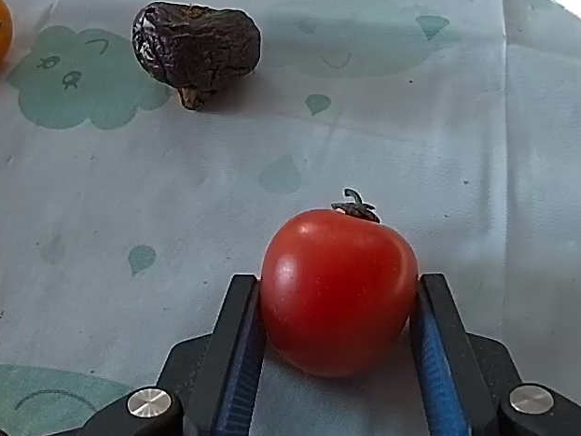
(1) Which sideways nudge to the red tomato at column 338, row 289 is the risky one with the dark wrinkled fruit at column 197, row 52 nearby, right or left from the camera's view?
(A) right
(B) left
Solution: (B) left
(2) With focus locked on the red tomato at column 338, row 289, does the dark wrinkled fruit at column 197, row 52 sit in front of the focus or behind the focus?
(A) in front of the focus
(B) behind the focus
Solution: (B) behind the focus
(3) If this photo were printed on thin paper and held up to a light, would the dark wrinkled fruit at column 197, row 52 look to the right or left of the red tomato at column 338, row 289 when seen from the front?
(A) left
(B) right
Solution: (A) left
